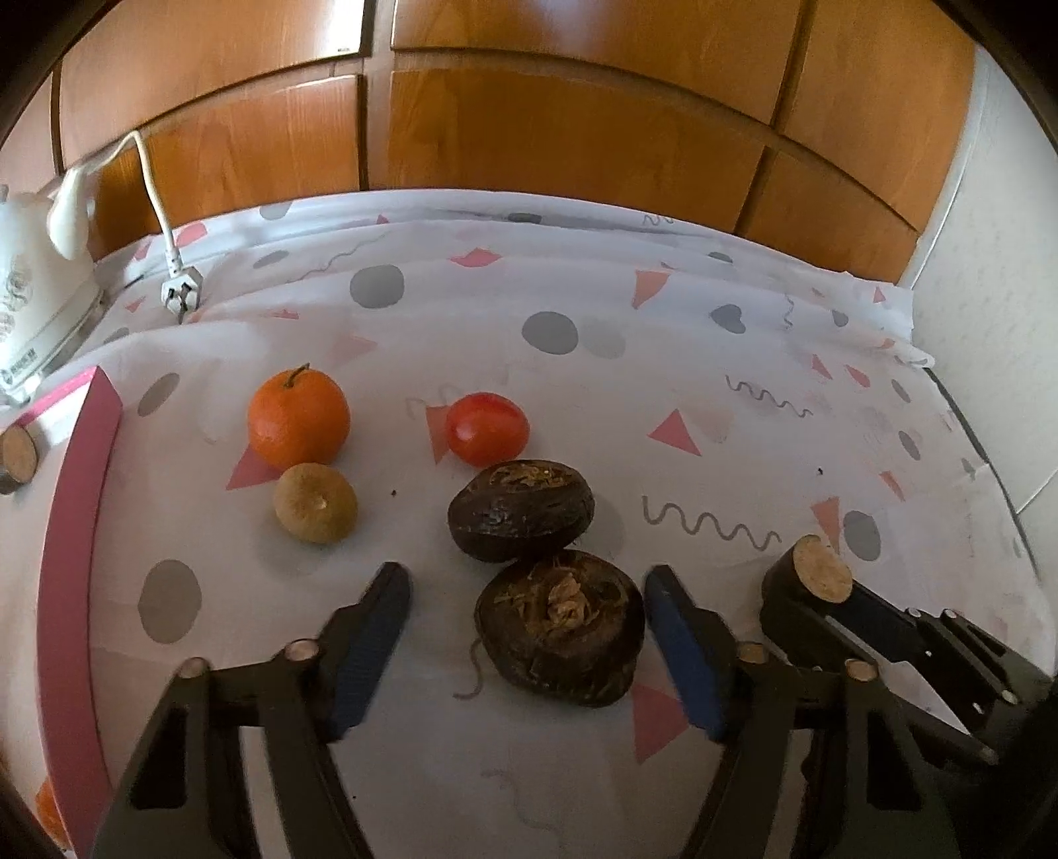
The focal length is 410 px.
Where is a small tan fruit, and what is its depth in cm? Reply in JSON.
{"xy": [314, 502], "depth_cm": 10.8}
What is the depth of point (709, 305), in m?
0.24
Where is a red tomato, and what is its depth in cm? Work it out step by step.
Pixel: (487, 431)
Edges: (447, 440), (525, 416)
Span in the image = √((525 − 447)² + (440 − 416)²) = 82 px
Real span ≈ 2.9 cm
Depth = focal length × real span / span in the image = 410 × 2.9 / 82 = 14.5 cm
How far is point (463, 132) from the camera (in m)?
0.25
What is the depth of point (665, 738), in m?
0.10
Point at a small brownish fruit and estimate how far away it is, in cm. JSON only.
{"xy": [560, 622], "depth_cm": 9.3}
